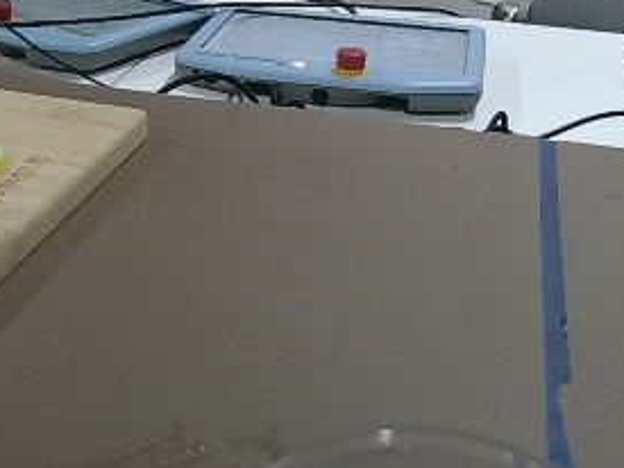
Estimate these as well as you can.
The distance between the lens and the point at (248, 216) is 52 centimetres.
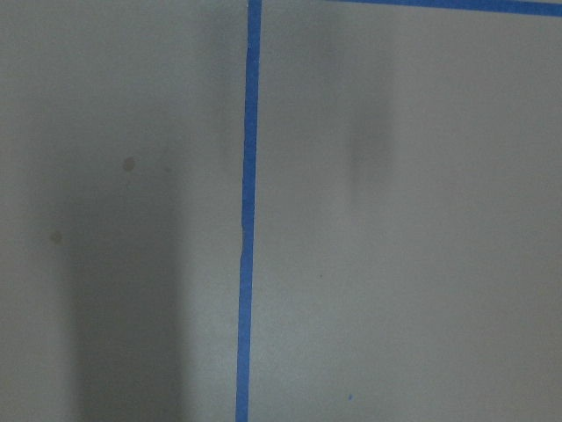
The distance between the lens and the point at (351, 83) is 32 centimetres.
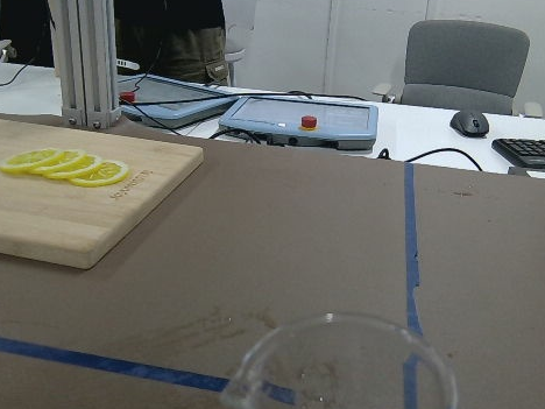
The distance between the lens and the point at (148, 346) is 33 centimetres.
